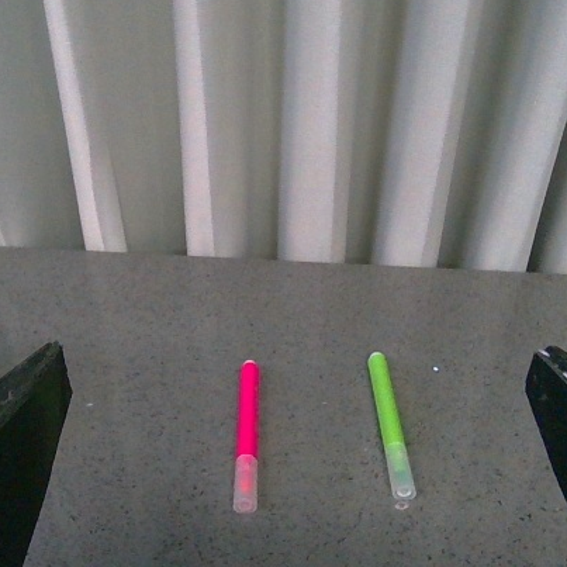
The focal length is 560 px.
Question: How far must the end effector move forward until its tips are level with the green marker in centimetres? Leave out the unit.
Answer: 22.9

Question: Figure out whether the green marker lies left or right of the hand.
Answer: right

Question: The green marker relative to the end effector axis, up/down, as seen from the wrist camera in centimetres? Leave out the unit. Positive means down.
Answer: +26.3

